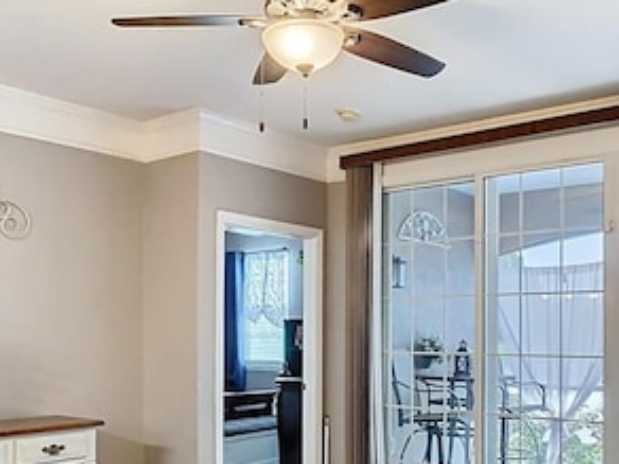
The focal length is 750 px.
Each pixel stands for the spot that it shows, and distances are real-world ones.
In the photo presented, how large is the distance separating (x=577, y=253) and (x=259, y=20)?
2.62 metres

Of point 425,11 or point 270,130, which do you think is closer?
point 425,11

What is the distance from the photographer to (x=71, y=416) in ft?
15.5

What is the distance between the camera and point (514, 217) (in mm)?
4858

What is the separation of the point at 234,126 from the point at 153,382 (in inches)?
69.8

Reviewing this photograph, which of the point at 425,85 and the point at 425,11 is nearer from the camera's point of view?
the point at 425,11

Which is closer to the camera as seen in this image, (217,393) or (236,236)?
(217,393)

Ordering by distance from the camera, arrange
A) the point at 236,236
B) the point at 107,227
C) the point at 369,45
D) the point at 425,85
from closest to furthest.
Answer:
the point at 369,45 → the point at 425,85 → the point at 107,227 → the point at 236,236

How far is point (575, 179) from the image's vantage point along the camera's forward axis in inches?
180

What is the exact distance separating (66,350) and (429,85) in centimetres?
271

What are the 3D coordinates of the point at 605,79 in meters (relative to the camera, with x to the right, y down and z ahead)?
(1.62, -0.83, 4.09)

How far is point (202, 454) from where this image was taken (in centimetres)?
473

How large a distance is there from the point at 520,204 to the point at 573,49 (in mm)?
1334

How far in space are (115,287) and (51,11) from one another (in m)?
2.04

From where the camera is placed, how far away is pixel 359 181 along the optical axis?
553cm

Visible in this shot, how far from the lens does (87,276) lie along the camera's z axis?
497 centimetres

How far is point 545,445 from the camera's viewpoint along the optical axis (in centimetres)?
448

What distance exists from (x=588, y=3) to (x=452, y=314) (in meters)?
2.43

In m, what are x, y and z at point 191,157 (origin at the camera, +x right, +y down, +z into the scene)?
(-0.73, -0.45, 5.02)

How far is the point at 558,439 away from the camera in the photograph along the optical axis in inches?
174

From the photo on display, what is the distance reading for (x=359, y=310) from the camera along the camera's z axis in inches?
213

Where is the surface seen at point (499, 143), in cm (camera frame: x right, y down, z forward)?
(122, -56, 483)

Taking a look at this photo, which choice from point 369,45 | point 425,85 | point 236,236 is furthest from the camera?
point 236,236
